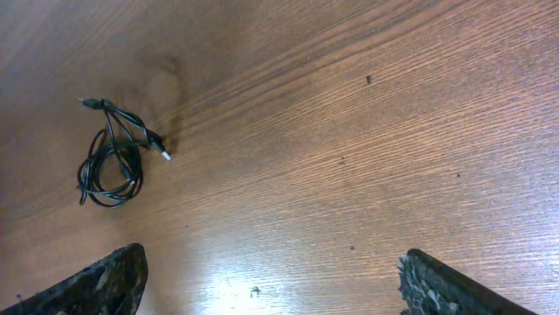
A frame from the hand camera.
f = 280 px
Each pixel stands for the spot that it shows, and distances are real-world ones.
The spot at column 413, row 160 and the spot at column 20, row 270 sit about 73cm from each other.
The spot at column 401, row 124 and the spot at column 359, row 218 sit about 8cm from each other.
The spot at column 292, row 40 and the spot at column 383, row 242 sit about 19cm from each other.
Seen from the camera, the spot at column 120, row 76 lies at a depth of 37cm.
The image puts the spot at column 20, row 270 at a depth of 55cm.
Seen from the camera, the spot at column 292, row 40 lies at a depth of 25cm.
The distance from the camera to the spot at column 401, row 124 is 22cm.
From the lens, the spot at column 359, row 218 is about 24cm away.
